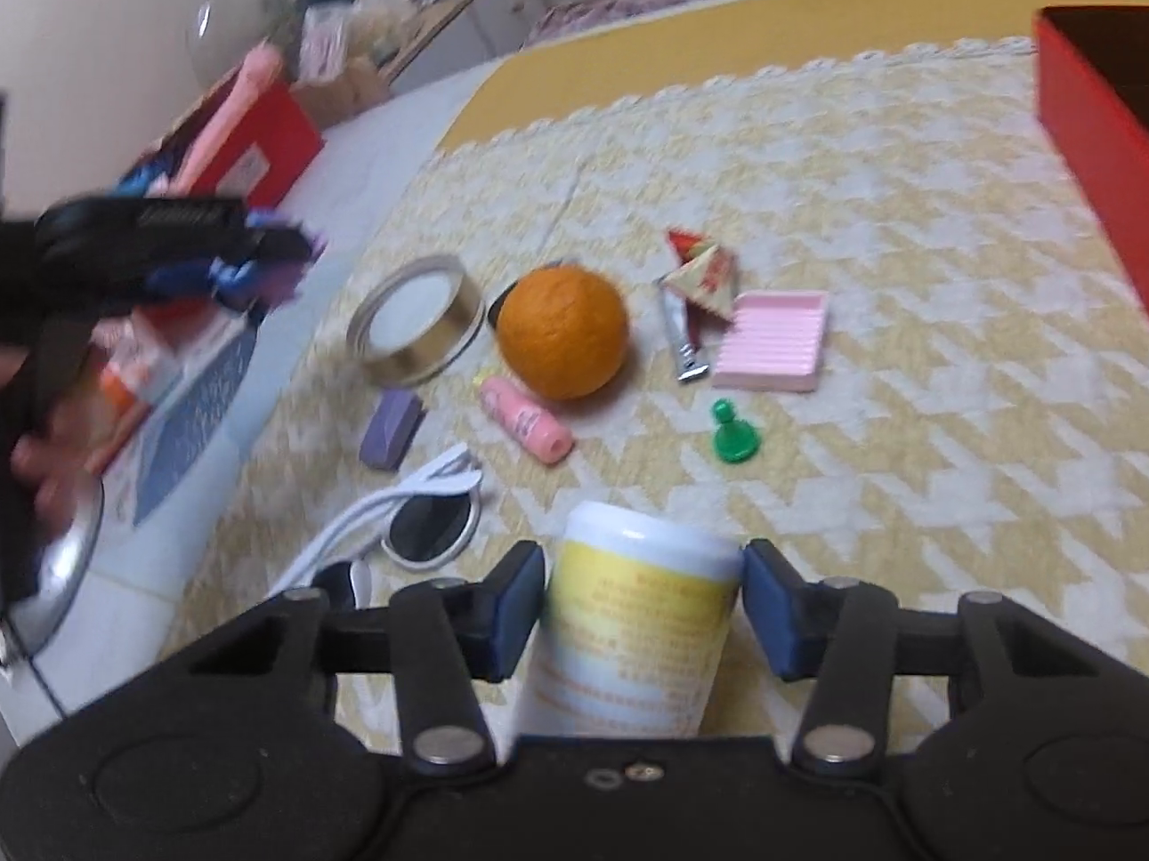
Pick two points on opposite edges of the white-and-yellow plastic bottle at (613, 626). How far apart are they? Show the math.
Physical size ~ 3.6 cm
Edge pixels: (545, 613), (723, 649)
Size in pixels = sqrt((723 - 545)**2 + (649 - 613)**2) = 182 px
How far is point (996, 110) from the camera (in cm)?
30.7
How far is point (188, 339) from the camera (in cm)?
51.3
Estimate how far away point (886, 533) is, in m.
0.198
